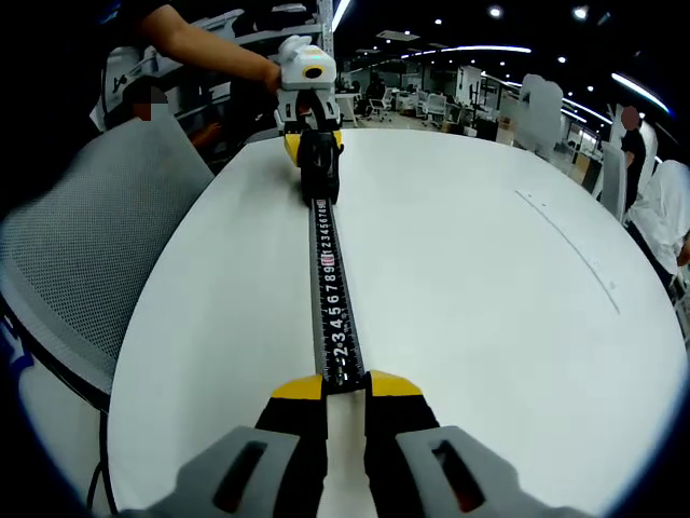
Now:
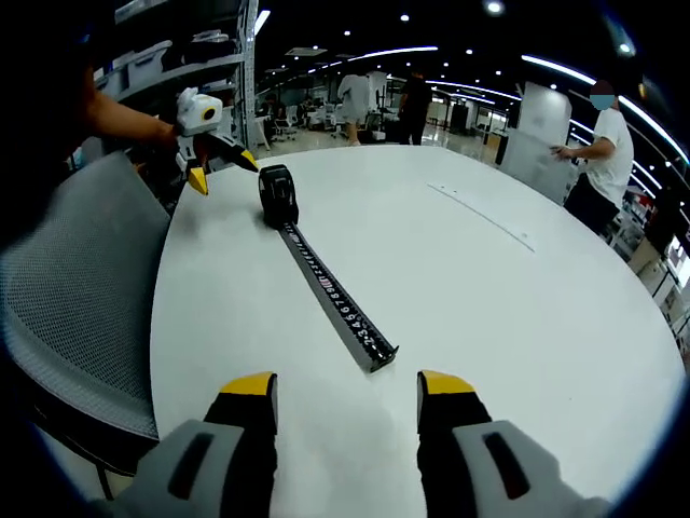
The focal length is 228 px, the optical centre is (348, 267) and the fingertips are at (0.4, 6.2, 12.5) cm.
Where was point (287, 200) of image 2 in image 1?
[325, 170]
